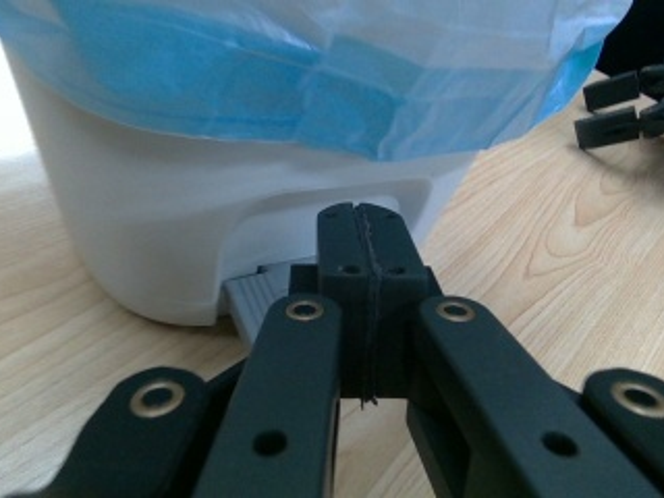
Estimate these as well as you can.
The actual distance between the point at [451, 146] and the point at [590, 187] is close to 25 cm.
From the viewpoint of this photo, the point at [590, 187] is 31 cm away.
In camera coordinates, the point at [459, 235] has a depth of 25 cm.
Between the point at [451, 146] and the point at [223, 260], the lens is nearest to the point at [451, 146].
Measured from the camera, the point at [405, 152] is 11 cm away.
